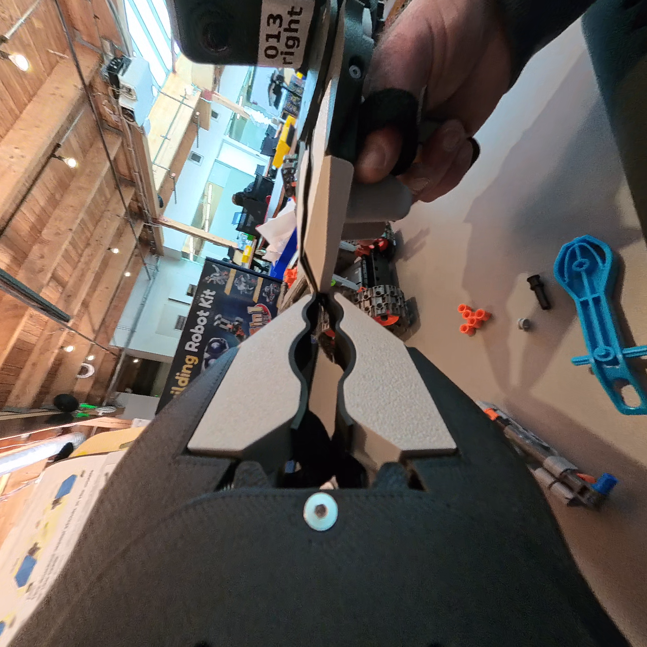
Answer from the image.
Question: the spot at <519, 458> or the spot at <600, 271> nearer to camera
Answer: spot at <519, 458>

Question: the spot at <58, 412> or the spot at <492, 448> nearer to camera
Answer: spot at <492, 448>

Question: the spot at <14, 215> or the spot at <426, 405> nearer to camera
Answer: spot at <426, 405>

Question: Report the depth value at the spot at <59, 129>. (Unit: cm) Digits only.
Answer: 314.0

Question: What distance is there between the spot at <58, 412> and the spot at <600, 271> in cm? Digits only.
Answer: 639.8

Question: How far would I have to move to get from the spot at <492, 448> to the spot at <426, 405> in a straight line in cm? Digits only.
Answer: 1.7

